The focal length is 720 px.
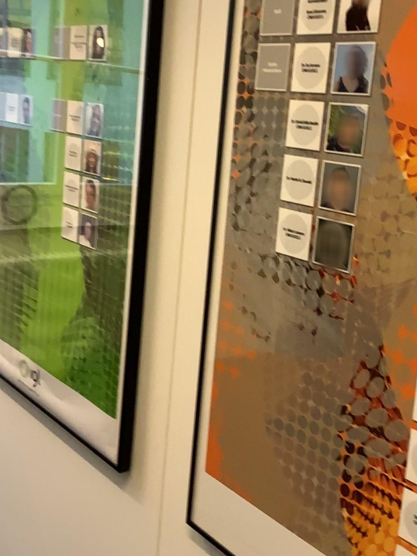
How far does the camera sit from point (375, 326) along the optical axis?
1044 mm

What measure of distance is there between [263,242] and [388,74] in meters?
0.36

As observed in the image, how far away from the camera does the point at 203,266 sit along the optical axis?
4.55 feet

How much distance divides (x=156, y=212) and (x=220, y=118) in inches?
10.6

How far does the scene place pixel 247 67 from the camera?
1191mm

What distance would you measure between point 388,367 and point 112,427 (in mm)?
831

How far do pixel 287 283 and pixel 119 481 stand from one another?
780mm

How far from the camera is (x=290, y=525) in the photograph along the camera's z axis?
123cm

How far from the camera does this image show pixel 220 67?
4.25 ft

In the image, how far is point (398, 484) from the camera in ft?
3.41

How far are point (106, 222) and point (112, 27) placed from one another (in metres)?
0.43

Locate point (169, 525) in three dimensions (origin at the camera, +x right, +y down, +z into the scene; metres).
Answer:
(-0.08, 0.52, 1.56)

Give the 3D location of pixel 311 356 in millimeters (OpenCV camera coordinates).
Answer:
(164, 125, 1151)

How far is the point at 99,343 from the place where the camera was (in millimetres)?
1677

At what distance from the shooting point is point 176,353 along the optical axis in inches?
58.5

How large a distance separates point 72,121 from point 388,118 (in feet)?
3.05

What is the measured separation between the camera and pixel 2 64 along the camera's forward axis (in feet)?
6.60

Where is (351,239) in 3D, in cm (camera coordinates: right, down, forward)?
(21, -6, 106)
